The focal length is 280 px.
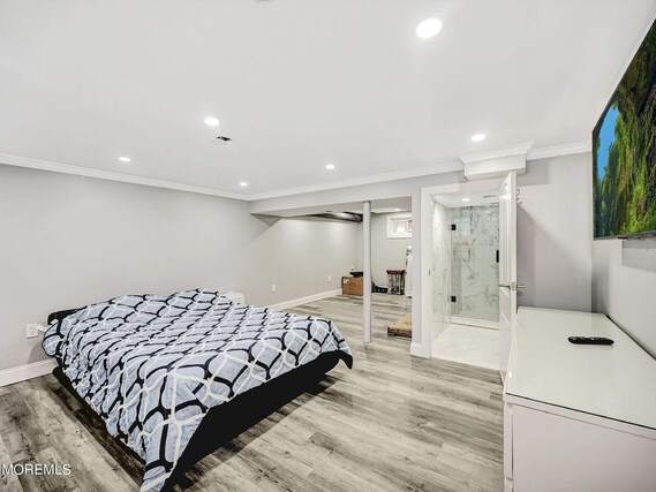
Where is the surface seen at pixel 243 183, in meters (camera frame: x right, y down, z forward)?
(-1.24, -0.92, 4.18)

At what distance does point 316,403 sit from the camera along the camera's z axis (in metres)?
2.50

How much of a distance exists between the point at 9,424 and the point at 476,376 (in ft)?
13.5

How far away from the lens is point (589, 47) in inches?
53.6

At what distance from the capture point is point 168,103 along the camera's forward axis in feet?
5.99

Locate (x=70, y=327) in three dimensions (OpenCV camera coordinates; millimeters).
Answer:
(-2553, 812, 2789)

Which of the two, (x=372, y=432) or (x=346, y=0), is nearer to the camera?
(x=346, y=0)

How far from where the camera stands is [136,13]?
1.13 metres

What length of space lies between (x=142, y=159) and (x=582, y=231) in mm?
4405

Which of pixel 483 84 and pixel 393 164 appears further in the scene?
pixel 393 164

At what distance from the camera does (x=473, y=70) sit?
1.53 m

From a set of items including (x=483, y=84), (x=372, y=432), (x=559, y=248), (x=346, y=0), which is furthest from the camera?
(x=559, y=248)

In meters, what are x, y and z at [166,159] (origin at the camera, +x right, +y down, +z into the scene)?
(-1.73, -0.93, 3.02)

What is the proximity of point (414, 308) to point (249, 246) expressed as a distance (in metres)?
3.19

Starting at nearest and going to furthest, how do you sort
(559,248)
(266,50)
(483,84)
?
(266,50)
(483,84)
(559,248)

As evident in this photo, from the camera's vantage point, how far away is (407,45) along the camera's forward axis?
1.33 meters

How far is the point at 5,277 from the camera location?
9.26ft

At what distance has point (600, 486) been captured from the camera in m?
0.88

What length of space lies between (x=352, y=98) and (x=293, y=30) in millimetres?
650

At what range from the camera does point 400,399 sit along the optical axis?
101 inches

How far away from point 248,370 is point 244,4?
83.0 inches

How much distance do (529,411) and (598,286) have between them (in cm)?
216

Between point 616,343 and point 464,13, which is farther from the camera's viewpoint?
point 616,343
